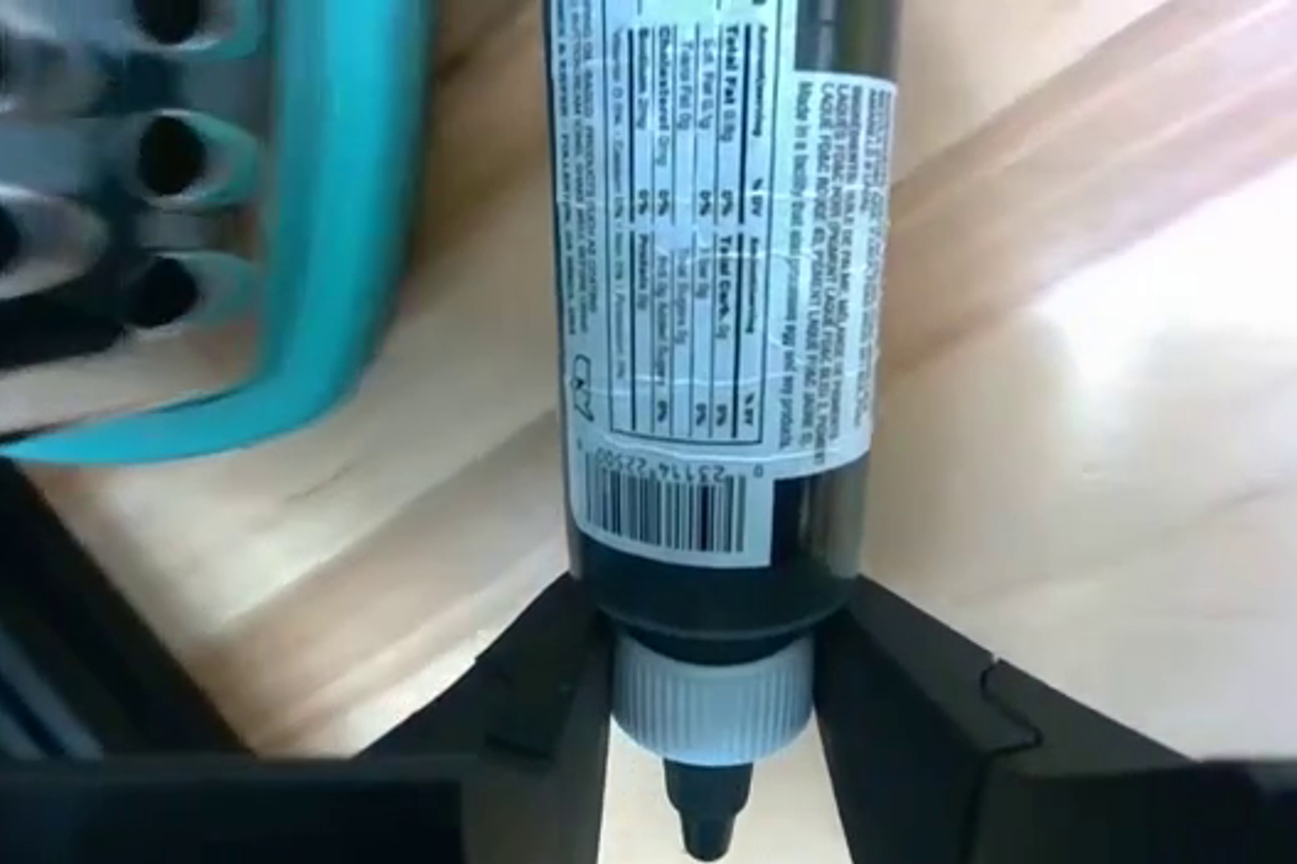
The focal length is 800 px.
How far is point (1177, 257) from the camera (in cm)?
9.0
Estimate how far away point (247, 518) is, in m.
0.132
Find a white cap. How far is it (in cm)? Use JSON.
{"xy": [712, 705], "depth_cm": 8.7}
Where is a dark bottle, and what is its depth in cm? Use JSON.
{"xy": [724, 294], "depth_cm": 7.2}
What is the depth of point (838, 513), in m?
0.082
